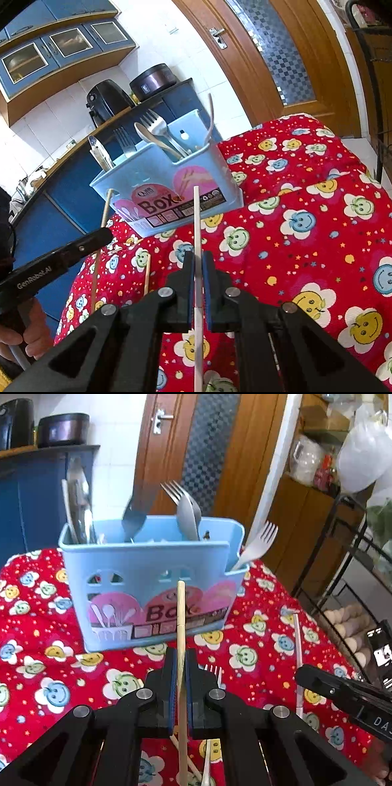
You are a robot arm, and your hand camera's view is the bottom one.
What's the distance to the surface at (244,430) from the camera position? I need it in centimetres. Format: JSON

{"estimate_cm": 99.7}

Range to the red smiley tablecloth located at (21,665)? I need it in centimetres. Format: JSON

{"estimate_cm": 16.6}

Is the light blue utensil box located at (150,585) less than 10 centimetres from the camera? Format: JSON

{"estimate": false}

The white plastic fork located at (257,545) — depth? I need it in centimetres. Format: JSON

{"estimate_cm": 23.4}

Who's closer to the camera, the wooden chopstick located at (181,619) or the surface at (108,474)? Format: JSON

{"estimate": "wooden chopstick located at (181,619)"}

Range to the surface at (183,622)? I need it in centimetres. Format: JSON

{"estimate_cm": 12.9}

